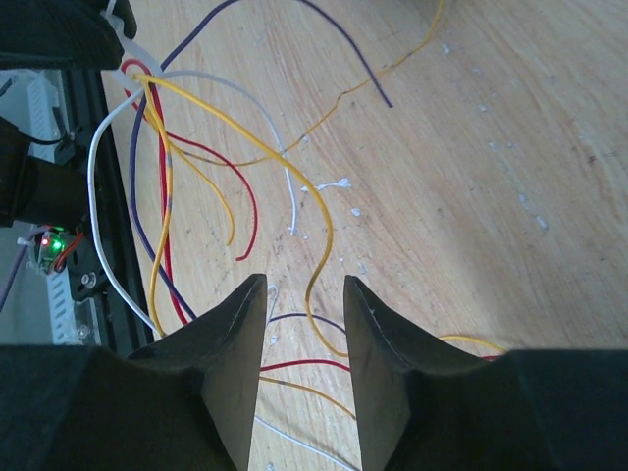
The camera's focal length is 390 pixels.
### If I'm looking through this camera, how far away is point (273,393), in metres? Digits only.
0.265

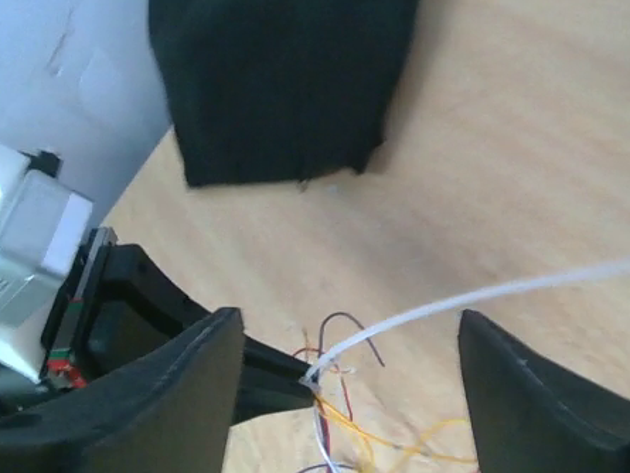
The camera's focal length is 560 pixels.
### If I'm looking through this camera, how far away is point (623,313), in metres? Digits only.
0.335

